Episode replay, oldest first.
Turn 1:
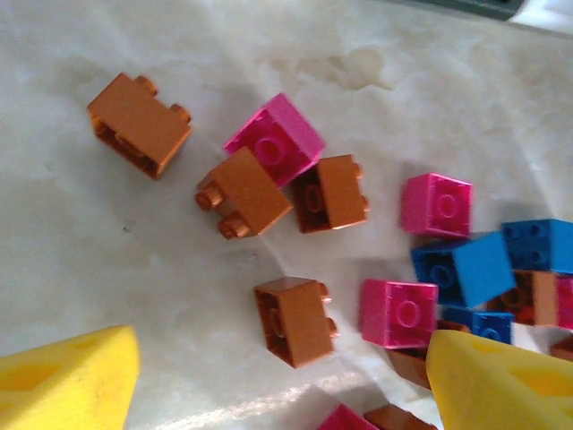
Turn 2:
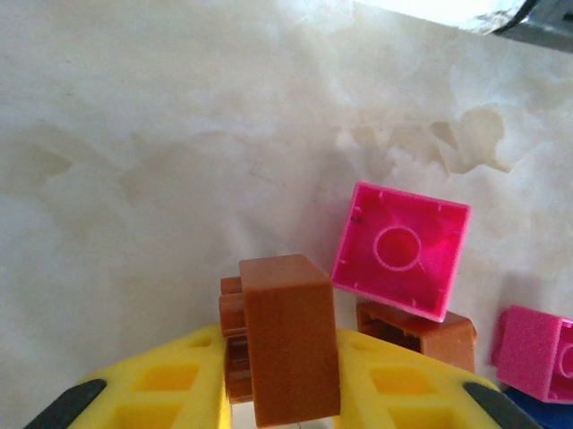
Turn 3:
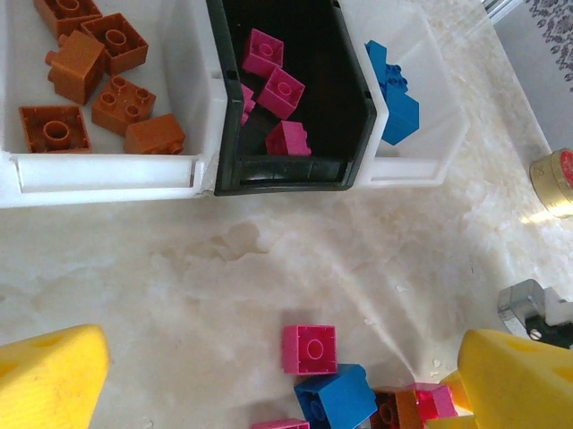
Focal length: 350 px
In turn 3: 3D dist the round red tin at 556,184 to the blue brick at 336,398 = 47 cm
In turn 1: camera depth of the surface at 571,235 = 22 cm
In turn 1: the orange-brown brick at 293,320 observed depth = 14 cm
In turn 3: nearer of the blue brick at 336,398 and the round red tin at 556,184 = The blue brick
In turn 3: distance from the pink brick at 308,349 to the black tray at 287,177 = 12 cm
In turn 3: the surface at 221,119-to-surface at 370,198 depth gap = 13 cm
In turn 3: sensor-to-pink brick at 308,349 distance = 24 cm
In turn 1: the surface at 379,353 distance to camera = 19 cm
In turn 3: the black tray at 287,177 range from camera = 26 cm
